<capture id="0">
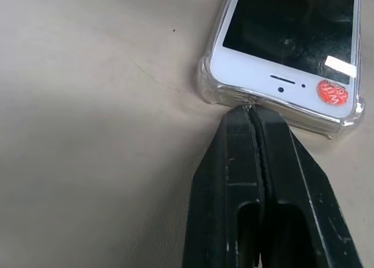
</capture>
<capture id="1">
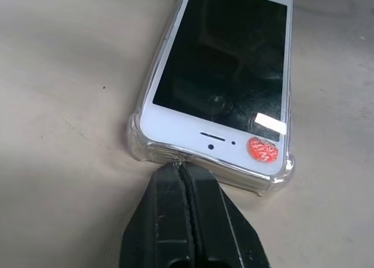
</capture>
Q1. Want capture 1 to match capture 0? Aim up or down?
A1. Down.

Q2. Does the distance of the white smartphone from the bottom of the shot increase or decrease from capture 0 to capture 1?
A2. Decrease.

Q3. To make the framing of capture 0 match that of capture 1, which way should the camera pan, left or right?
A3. Right.

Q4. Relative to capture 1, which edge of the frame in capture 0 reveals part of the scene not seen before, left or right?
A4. Left.

